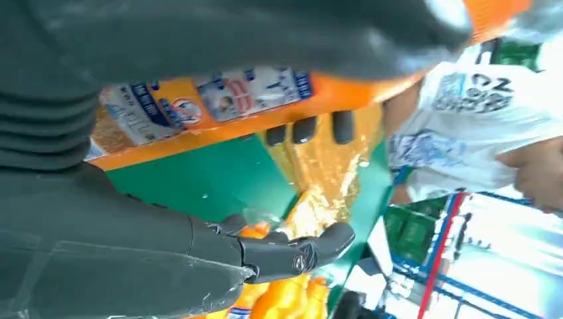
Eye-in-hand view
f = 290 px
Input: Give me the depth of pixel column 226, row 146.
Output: 0.322 metres.
